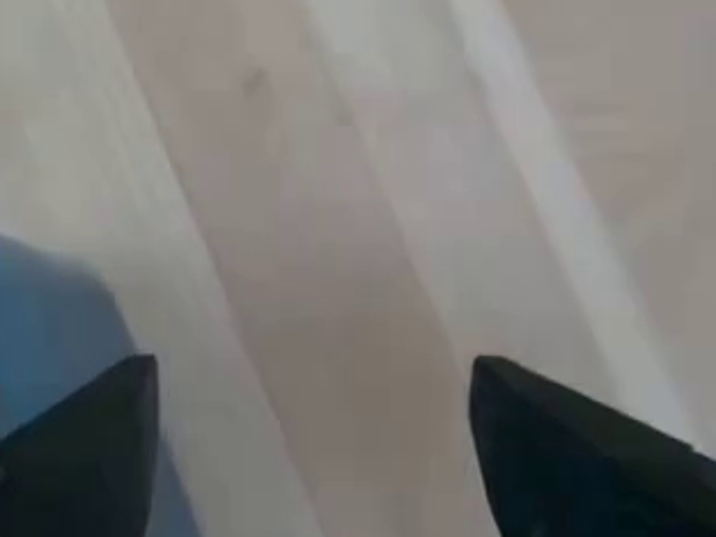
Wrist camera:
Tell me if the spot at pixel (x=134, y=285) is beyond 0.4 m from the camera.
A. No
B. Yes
A

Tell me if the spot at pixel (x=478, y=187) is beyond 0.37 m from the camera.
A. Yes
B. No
B

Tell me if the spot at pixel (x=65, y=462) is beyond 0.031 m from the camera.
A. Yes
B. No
A

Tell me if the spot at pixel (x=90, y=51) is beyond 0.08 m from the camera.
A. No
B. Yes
B

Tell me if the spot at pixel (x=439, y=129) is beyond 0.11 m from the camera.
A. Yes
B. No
A

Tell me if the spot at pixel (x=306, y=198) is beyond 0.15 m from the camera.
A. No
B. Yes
B

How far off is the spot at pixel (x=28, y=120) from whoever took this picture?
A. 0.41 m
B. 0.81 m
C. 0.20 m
C

